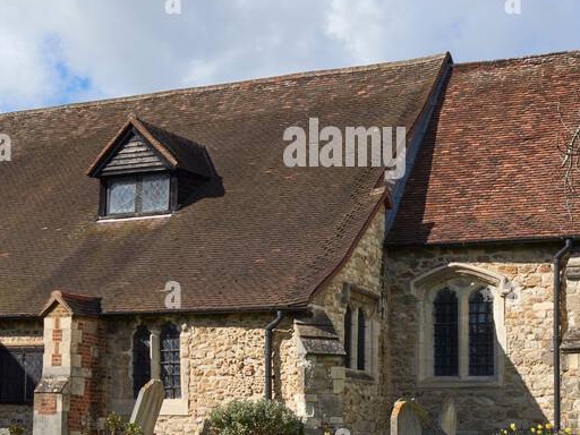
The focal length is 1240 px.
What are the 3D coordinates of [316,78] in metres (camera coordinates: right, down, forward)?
(0.63, -3.25, 29.07)

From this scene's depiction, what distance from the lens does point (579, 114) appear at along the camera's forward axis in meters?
25.3

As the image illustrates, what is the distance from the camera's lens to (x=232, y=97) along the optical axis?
29.6 m

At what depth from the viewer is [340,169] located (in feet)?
83.8

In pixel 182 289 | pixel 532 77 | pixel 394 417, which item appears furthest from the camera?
pixel 532 77

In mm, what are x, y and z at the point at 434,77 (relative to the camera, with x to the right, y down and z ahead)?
(3215, -3113, 27487)

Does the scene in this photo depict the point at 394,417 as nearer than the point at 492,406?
Yes

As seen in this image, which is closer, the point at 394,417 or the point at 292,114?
the point at 394,417

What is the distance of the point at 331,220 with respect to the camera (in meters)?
23.5

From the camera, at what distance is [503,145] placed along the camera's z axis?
2550cm

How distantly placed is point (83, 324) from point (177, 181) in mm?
4282

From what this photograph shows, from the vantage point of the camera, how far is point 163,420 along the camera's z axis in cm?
2269

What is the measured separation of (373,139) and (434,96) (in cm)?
254

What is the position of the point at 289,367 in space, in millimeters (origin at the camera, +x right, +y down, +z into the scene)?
(-5, 2593, 21526)

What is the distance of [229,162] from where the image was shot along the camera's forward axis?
26757 millimetres

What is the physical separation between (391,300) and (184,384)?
457 centimetres

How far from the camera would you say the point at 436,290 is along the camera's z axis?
24.3 meters

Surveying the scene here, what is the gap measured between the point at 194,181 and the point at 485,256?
6461 millimetres

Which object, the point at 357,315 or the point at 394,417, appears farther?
the point at 357,315

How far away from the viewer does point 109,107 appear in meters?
31.3

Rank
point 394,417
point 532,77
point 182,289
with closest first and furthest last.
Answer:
point 394,417 → point 182,289 → point 532,77

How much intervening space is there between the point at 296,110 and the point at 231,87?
2763mm

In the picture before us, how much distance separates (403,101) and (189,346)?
25.0ft
